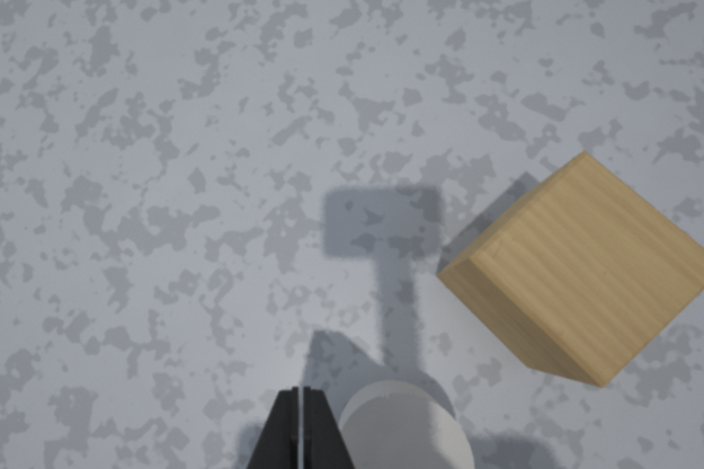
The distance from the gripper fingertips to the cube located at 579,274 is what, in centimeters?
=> about 8.3 centimeters
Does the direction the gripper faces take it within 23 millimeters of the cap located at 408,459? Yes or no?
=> no
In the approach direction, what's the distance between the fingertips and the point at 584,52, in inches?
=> about 4.3 inches
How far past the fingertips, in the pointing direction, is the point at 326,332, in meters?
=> about 0.052 meters
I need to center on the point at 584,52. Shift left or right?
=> right
